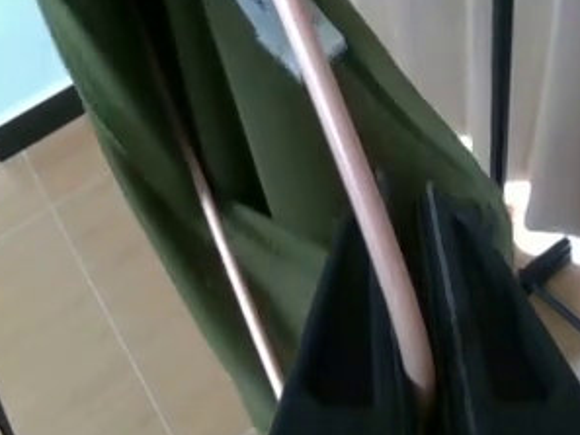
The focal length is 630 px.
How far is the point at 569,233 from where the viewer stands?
1060mm

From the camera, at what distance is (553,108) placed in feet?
2.939

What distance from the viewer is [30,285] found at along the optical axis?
4.966 feet

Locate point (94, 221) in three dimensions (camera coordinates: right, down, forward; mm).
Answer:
(-450, 11, 1559)

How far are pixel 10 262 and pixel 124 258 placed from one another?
0.309 m

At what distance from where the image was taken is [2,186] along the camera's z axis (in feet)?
5.723

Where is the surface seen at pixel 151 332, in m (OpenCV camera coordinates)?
(-0.275, 0.235, 1.329)

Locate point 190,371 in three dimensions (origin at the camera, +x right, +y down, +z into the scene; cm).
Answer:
(-18.6, 29.8, 124.7)

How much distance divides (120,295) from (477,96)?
2.778 ft

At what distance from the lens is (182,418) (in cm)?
119.6

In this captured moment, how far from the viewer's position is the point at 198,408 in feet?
3.919

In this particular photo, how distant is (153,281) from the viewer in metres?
1.400

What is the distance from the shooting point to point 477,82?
3.431 ft

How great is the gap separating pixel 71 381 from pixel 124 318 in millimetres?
157

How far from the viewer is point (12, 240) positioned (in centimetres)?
161.7

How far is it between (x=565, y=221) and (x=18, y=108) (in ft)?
4.635
